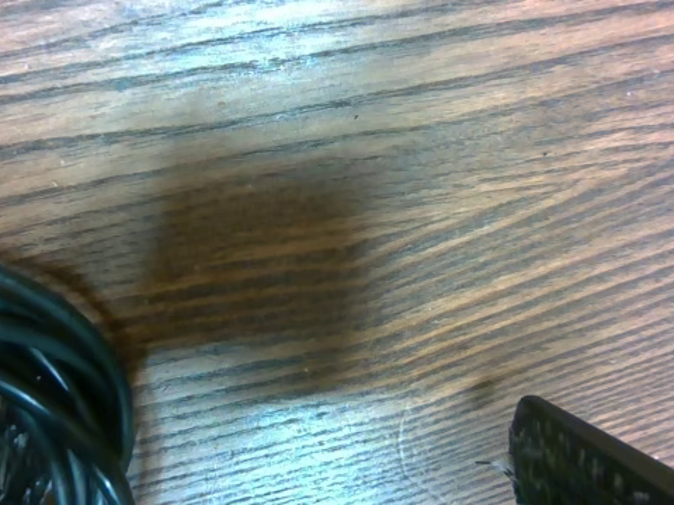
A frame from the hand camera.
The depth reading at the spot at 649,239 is 11 cm.
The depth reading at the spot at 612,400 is 12 cm.
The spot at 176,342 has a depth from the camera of 10 cm.
